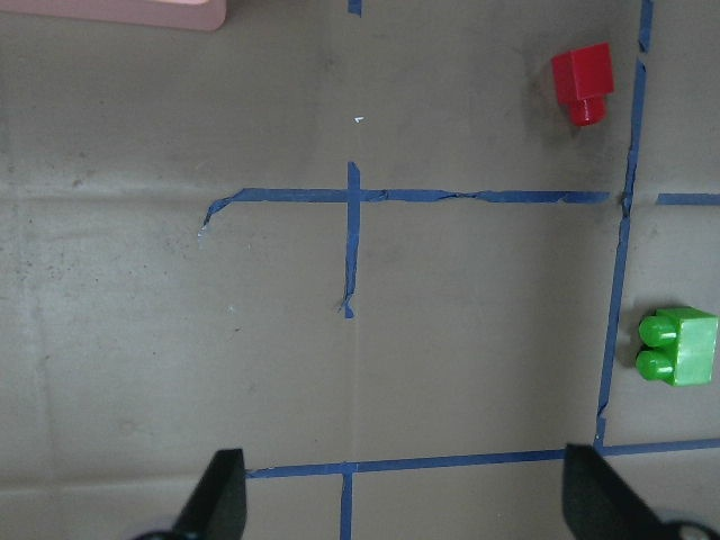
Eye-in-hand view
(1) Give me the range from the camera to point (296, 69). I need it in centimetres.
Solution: The camera is 39.1 centimetres from point (296, 69).
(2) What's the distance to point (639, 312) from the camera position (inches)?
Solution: Depth: 18.6 inches.
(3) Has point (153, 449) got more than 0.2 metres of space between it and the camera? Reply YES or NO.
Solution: YES
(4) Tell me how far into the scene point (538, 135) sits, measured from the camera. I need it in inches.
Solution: Estimated at 16.8 inches.
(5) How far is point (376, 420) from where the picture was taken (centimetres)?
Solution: About 45.9 centimetres.
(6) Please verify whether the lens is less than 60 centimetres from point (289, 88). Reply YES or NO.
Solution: YES
